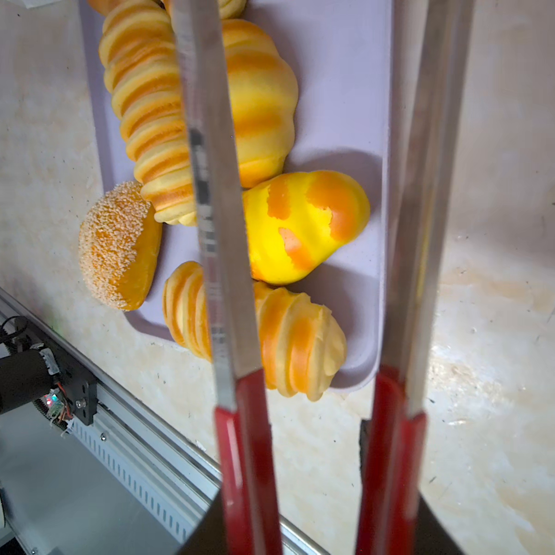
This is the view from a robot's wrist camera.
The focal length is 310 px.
Of the yellow bread at column 305, row 211 and the yellow bun at column 120, row 232, is the yellow bread at column 305, row 211 the one that isn't nearer the camera?
no
For a time-of-flight sensor at the lens, would the yellow bun at column 120, row 232 or the yellow bread at column 305, row 211 return its echo later? Answer the yellow bun at column 120, row 232 or the yellow bread at column 305, row 211.
the yellow bun
Which direction, right or left, in the image should the yellow bread at column 305, row 211 be carried to place it onto the yellow bun at column 120, row 232?
left
If the photo is rotated 180 degrees, on which side of the yellow bun at column 120, row 232 does the yellow bread at column 305, row 211 appear, right or left?
left
